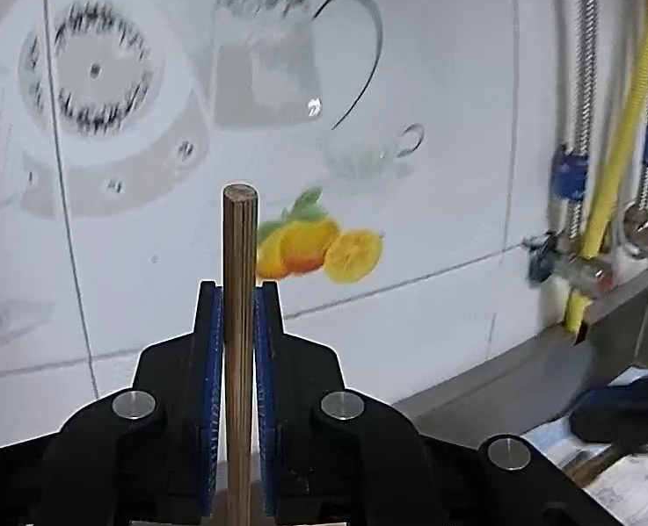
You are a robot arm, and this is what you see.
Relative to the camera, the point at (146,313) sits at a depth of 300 millimetres.
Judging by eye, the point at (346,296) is 371 millimetres from the camera.
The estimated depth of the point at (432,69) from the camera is 341 millimetres.
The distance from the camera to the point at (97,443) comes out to 70 millimetres.
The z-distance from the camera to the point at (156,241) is 288 millimetres.
